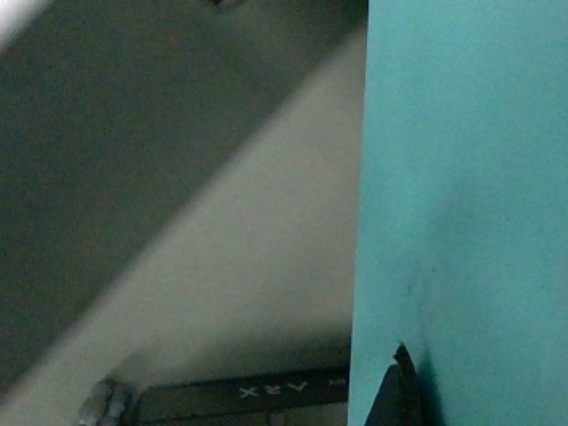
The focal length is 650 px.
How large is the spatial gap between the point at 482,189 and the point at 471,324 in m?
0.017

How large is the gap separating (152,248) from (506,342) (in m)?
0.925

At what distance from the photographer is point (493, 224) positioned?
0.242 ft

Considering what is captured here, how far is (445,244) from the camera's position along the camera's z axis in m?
0.087

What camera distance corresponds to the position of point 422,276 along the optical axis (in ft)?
0.316

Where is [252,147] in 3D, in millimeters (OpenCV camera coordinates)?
(-43, -94, 960)

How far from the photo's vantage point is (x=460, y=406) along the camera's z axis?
75mm

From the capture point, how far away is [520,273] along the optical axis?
67 mm

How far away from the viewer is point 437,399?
8.2 cm

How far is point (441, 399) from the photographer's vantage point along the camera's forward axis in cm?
8.1

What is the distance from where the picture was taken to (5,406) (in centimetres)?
98.5

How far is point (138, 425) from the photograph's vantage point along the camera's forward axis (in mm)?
894

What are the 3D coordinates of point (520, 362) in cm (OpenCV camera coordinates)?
(2.4, 1.6, 6.4)

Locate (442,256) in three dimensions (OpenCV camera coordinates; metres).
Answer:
(0.022, 0.006, 0.088)
